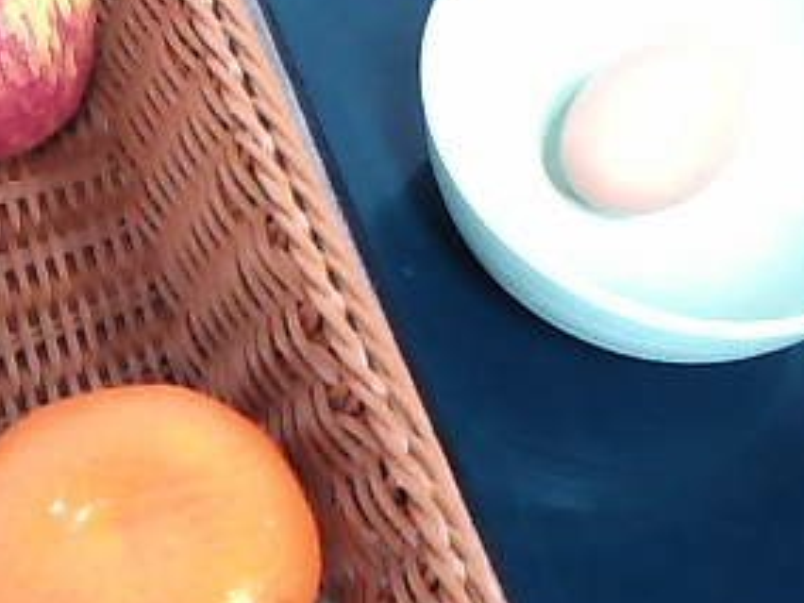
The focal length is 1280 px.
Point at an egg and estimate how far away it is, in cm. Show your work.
Position in the image: (652, 123)
Endpoints: (561, 127), (737, 127)
Size in the image = 737 - 561 = 176 px
Real size ≈ 4.9 cm
Distance = focal length × real size / size in the image = 1280 × 4.9 / 176 = 35.6 cm
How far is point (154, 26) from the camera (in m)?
0.328
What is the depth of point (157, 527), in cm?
24.2
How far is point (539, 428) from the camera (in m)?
0.340
